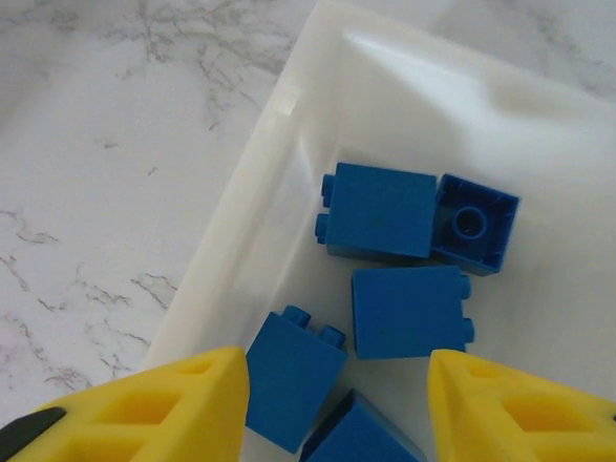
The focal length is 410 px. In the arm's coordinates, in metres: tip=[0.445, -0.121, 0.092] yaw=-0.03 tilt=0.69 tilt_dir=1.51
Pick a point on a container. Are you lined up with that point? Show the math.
Container: at (372, 91)
Going straight down, the gripper lands at: (336, 351)
Gap right in the picture ≈ 0.011 m
Gap up in the picture ≈ 0.082 m
Picture right, in the arm's axes = (cos(yaw), sin(yaw)) = (cos(-0.03), sin(-0.03)) = (1.000, -0.030)
Picture up, in the arm's axes = (-sin(yaw), cos(yaw)) = (0.030, 1.000)
Move = gap right × picture right + gap up × picture up = 0.011 × (1.000, -0.030) + 0.082 × (0.030, 1.000) = (0.013, 0.082) m
Goal = tip + move = (0.445, -0.121) + (0.013, 0.082) = (0.458, -0.039) m
Length of the move = √(0.013² + 0.082²) = 0.083 m
Lined up (within 0.02 m)? 0.083 ≥ 0.02, so no
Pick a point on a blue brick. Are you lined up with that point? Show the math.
Blue brick: at (295, 363)
Going straight down, the gripper lands at: (336, 351)
Gap right in the picture ≈ -0.015 m
Gap up in the picture ≈ -0.004 m
Picture right, in the arm's axes = (cos(yaw), sin(yaw)) = (cos(-0.03), sin(-0.03)) = (1.000, -0.030)
Picture up, in the arm's axes = (-sin(yaw), cos(yaw)) = (0.030, 1.000)
Move = gap right × picture right + gap up × picture up = -0.015 × (1.000, -0.030) + (-0.004) × (0.030, 1.000) = (-0.015, -0.004) m
Goal = tip + move = (0.445, -0.121) + (-0.015, -0.004) = (0.430, -0.125) m
Length of the move = √((-0.015)² + (-0.004)²) = 0.016 m
Lined up (within 0.02 m)? 0.016 < 0.02, so yes
